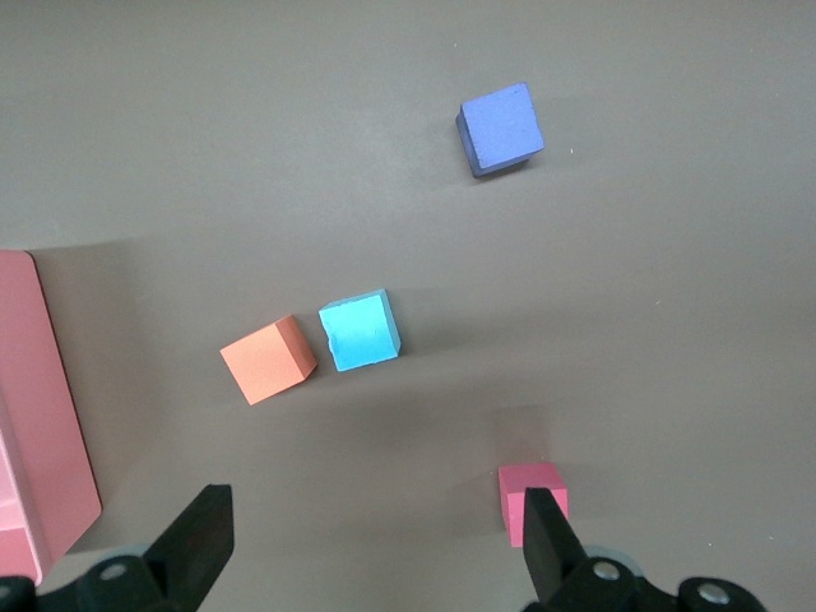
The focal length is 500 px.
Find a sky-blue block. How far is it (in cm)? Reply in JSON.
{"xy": [358, 324], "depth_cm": 44.9}
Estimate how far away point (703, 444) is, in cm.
53.2
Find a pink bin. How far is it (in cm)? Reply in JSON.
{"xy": [49, 497], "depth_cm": 46.5}
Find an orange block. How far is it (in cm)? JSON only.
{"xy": [268, 362], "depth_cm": 45.8}
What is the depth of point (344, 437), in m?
0.535
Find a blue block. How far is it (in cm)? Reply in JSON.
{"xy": [497, 124], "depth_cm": 42.4}
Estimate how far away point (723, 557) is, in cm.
55.2
